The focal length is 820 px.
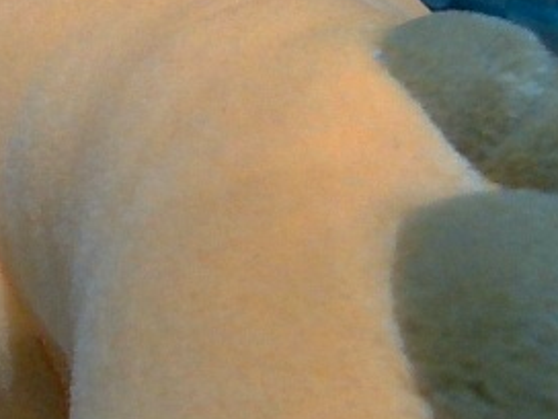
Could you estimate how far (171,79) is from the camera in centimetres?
8.4

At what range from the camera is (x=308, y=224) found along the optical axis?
2.54 inches

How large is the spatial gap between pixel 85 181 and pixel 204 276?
0.087 feet

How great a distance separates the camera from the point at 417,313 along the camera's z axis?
0.064 meters

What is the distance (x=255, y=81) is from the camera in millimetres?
76

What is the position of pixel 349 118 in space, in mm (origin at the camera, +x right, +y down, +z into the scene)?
(6, -8, 71)

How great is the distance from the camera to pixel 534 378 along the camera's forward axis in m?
0.061

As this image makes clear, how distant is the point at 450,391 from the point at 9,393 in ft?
0.236

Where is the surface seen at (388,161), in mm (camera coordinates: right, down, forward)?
(9, -4, 68)

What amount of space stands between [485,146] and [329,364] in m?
0.024

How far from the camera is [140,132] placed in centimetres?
8.0

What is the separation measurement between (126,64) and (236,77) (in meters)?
0.020

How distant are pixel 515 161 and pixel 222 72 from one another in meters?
0.027

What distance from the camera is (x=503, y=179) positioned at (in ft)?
0.241

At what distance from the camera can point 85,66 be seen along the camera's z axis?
0.321 ft

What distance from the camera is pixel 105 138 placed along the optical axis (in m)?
0.085

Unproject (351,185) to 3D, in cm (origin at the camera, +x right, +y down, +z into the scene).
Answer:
(0.5, -0.2, 6.6)
